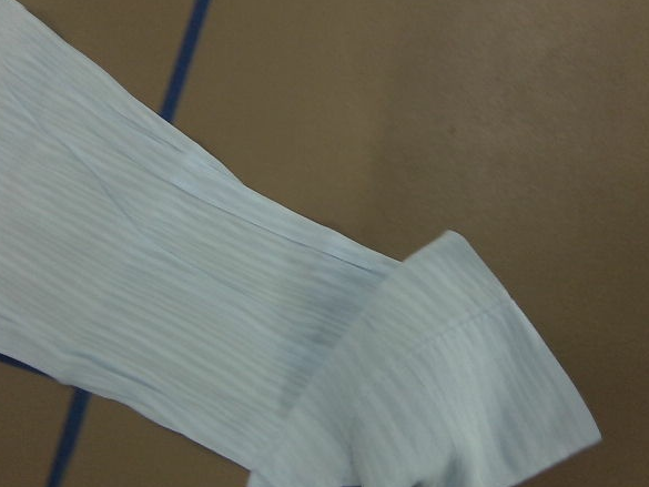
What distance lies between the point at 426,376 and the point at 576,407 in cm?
6.5

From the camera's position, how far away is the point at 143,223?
27.4cm

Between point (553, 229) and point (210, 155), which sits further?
point (210, 155)

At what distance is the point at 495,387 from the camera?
0.218 metres

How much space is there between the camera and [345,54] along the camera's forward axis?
10.71 inches

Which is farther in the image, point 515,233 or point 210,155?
point 210,155

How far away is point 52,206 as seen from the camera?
28.7 cm

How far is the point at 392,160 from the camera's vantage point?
25.6cm

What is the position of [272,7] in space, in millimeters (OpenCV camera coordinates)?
(-29, -132, 287)

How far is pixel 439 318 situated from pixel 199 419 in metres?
0.124

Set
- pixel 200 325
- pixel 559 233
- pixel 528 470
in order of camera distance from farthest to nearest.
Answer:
1. pixel 200 325
2. pixel 559 233
3. pixel 528 470

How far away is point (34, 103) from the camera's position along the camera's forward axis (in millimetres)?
305

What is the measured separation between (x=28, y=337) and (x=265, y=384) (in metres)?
0.134

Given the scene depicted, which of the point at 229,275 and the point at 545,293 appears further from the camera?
the point at 229,275

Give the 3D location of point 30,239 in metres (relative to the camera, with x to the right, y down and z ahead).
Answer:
(-0.163, -0.002, 0.285)

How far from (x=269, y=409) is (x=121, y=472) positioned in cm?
7.9

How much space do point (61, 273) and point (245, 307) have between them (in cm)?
10.6

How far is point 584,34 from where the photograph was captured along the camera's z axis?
25.1 centimetres

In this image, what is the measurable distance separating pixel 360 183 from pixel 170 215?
4.01 inches

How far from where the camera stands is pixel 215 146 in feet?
0.904

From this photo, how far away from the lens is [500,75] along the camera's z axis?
0.254m

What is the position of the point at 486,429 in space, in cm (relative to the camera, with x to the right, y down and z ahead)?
(6.7, 7.7, 21.3)

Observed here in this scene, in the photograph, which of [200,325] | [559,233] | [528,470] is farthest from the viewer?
[200,325]
